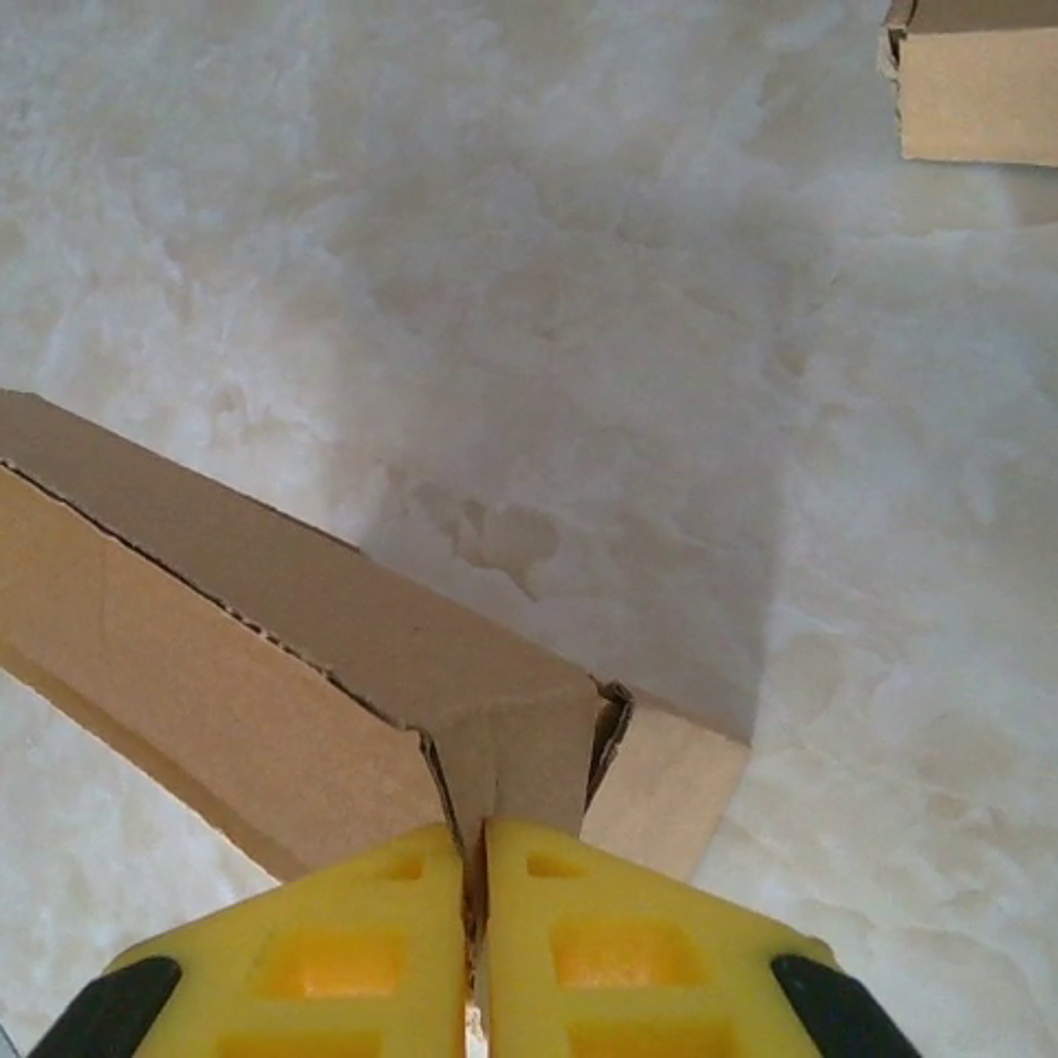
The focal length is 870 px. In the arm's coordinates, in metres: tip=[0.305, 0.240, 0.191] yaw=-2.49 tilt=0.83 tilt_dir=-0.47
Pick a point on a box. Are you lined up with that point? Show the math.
Box: pixel (1041, 82)
Spot straight below the gripper: (742, 815)
Error right in the image ≈ 0.099 m
Error up in the image ≈ 0.185 m
Image right, in the arm's axes = (cos(yaw), sin(yaw)) = (cos(-2.49), sin(-2.49)) = (-0.795, -0.606)
Image up, in the arm's axes = (-sin(yaw), cos(yaw)) = (0.606, -0.795)
Move = error right × image right + error up × image up = 0.099 × (-0.795, -0.606) + 0.185 × (0.606, -0.795) = (0.033, -0.207) m
New position = tip + move = (0.305, 0.240) + (0.033, -0.207) = (0.338, 0.033) m
Distance to move = √(0.033² + (-0.207)²) = 0.210 m
Lined up (within 0.02 m)? 0.210 ≥ 0.02, so no
